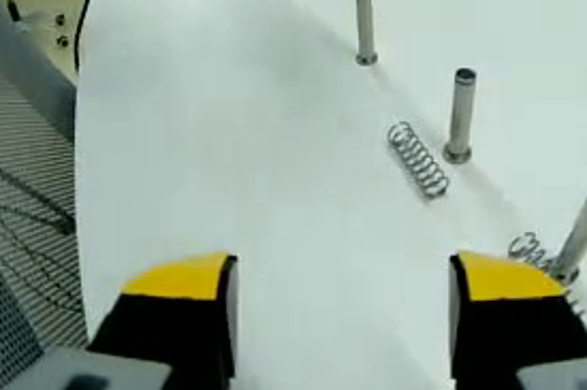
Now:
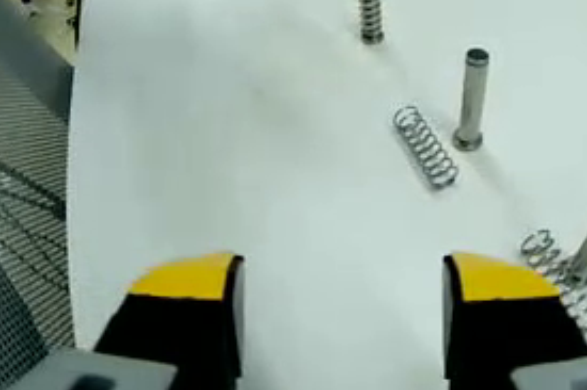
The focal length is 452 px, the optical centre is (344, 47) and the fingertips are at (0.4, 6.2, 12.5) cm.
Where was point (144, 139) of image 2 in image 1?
[151, 153]
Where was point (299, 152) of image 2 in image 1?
[296, 163]
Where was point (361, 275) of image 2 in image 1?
[360, 280]
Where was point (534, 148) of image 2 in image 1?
[521, 157]
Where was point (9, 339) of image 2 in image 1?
[16, 352]
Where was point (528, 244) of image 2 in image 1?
[515, 246]
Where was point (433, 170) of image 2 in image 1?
[426, 181]
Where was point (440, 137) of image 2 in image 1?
[432, 151]
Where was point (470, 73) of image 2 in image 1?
[459, 91]
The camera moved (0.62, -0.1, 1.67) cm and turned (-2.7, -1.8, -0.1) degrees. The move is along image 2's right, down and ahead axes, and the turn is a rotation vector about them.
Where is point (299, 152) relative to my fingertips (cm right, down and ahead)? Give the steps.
Same point in image 1: (296, 163)
Lens distortion: too large to triangulate
Estimated depth ≈ 24.0 cm
Right of the camera = (x − centre x) × depth / focal length = (299 − 344) × 24.0 / 452 = -2.4 cm
Down from the camera = (y − centre y) × depth / focal length = (152 − 47) × 24.0 / 452 = 5.6 cm
Offset = (right, down, depth) − fingertips = (-2.4, 5.6, 24.0) − (0.4, 6.2, 12.5) = (-2.8, -0.6, 11.5) cm
Would closing now pinch that exact spot? no
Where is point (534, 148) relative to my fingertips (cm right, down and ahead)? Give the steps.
Same point in image 1: (521, 157)
Lens distortion: too large to triangulate
Estimated depth ≈ 22.5 cm
Right of the camera ≈ 10.3 cm
Down from the camera ≈ 5.5 cm
Offset = (right, down, depth) − fingertips = (10.3, 5.5, 22.5) − (0.4, 6.2, 12.5) = (9.9, -0.7, 10.0) cm
Would closing now pinch that exact spot? no
